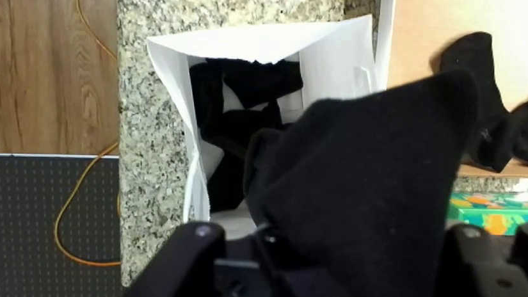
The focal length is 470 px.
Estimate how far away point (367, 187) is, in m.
0.119
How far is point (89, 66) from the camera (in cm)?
138.9
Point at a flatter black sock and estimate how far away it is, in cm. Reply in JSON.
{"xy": [466, 55], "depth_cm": 63.3}
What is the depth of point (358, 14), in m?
0.622
